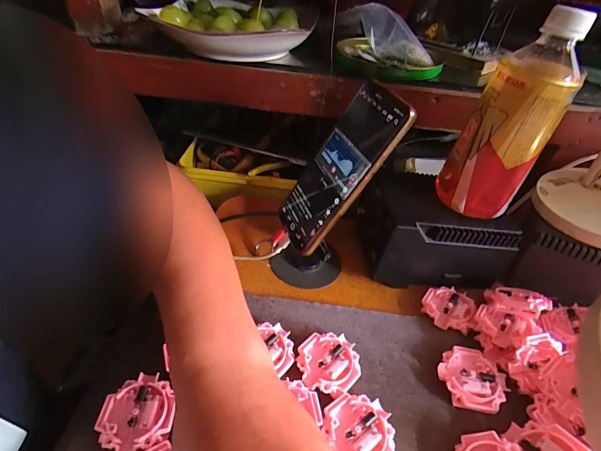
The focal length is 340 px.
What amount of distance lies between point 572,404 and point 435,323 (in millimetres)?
115

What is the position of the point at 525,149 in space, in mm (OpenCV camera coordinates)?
(201, -68, 309)

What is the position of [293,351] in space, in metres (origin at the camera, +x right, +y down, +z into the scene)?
(-0.007, 0.110, 0.302)

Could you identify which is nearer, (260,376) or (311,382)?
(260,376)

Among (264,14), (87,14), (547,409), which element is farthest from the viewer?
(264,14)

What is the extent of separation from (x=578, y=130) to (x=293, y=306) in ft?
1.27

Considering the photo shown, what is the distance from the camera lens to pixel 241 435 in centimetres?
16.2

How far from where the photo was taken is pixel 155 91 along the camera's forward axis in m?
0.43

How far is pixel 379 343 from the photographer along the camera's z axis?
0.33 metres

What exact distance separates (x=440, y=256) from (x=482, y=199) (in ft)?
0.23

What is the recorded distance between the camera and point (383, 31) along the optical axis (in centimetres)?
43.9

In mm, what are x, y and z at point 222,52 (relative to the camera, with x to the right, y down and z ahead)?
(-85, -188, 369)

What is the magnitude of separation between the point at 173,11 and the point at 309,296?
33.8 cm

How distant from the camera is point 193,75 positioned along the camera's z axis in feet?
1.34

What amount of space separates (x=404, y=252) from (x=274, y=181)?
23.7 centimetres

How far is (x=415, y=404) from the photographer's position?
289 millimetres

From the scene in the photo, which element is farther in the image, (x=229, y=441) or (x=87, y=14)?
(x=87, y=14)

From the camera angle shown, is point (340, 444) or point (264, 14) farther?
point (264, 14)

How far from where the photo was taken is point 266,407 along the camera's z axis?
0.18 metres

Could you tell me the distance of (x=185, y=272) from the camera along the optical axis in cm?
24.1

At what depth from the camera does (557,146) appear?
0.41 metres

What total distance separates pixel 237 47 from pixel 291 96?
0.270ft

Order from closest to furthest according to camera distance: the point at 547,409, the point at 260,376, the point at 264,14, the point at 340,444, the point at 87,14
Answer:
the point at 260,376
the point at 340,444
the point at 547,409
the point at 87,14
the point at 264,14
